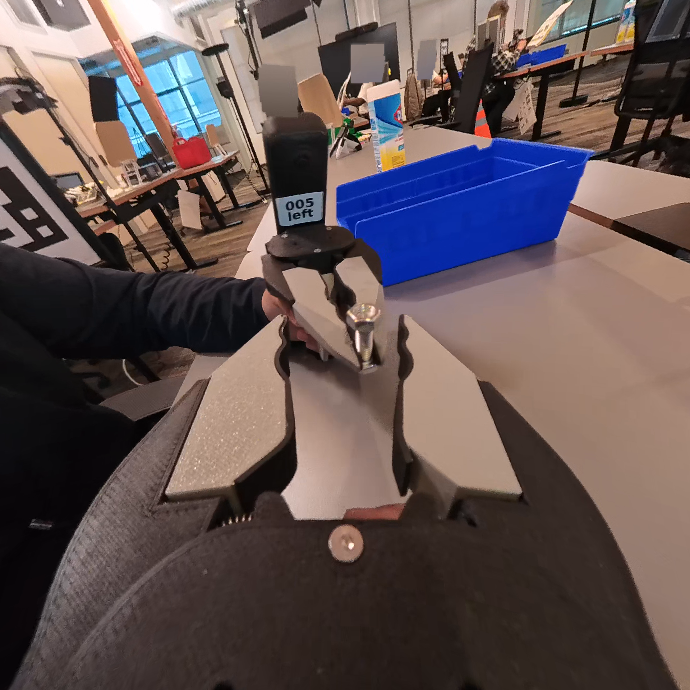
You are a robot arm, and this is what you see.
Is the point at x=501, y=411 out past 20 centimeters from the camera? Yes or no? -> No
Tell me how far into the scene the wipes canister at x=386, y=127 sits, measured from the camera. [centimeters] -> 76 centimeters
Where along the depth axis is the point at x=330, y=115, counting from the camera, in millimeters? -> 1543 millimeters
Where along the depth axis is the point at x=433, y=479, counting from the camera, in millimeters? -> 66 millimeters
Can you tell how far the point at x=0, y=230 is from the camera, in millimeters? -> 606 millimeters
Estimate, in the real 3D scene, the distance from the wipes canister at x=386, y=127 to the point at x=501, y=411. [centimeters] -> 91 centimeters
